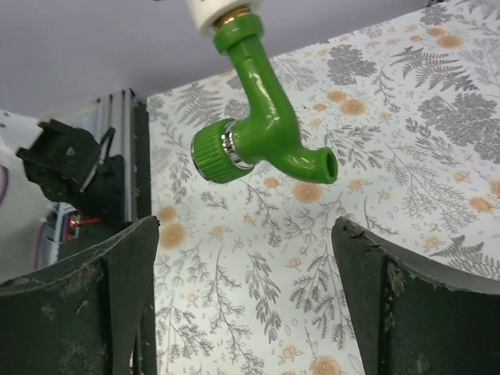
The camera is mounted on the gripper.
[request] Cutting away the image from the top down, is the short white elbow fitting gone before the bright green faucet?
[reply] Yes
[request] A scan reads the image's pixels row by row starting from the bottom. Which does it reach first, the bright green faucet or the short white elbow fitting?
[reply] The bright green faucet
